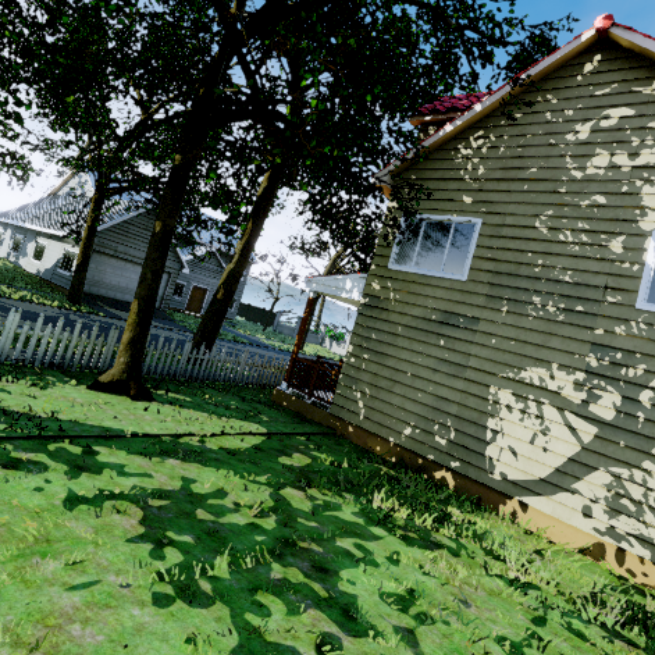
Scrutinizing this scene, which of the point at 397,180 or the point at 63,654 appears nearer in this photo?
the point at 63,654

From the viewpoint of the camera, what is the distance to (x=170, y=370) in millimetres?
12825

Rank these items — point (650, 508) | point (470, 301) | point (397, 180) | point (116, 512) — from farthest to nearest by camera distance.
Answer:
point (397, 180), point (470, 301), point (650, 508), point (116, 512)

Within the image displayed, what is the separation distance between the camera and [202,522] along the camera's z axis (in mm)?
5031

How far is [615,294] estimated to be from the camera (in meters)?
7.66

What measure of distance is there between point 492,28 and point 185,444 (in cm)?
927

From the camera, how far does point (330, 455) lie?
887 centimetres

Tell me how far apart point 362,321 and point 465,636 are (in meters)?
7.07

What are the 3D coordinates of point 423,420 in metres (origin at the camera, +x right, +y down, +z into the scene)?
(1.99, 1.90, 9.47)

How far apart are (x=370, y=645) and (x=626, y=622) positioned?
368cm

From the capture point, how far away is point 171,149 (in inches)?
677

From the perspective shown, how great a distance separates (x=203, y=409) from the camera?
9399 mm

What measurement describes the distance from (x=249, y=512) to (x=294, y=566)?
1036mm

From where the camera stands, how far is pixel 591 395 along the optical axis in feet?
25.2

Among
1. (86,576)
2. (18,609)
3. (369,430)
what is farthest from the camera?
(369,430)

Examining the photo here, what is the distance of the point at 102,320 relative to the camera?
65.0 ft

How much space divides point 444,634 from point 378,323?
22.4ft

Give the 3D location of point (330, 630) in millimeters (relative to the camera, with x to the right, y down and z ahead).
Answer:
(23, 2490, 3944)

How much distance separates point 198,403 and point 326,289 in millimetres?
4289

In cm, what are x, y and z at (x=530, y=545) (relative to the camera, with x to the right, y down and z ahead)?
(305, 324, 701)

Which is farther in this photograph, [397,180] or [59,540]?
[397,180]

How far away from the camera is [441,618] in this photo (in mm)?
4580

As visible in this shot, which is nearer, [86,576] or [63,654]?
[63,654]
